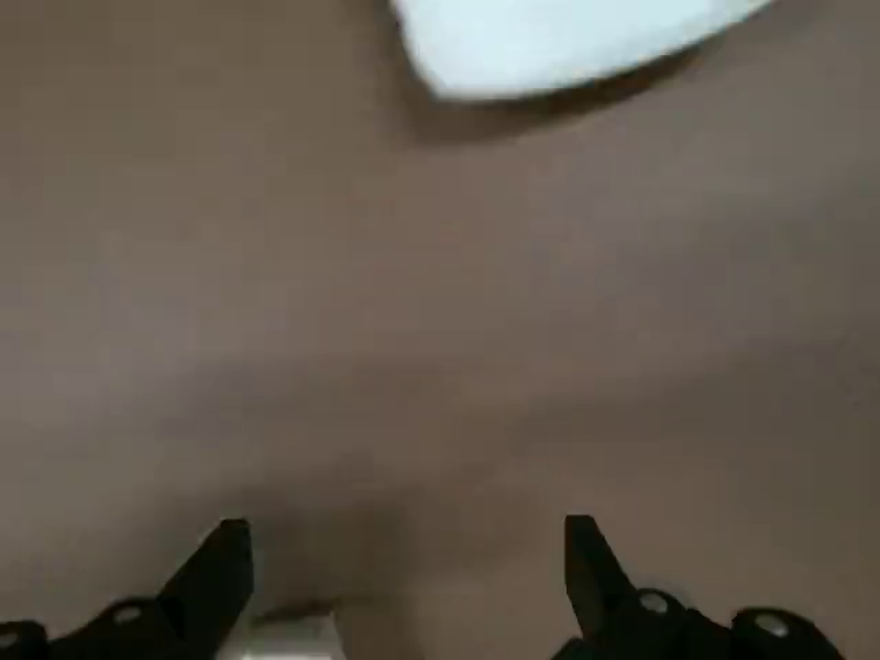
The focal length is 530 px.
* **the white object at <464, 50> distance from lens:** 8.5 inches
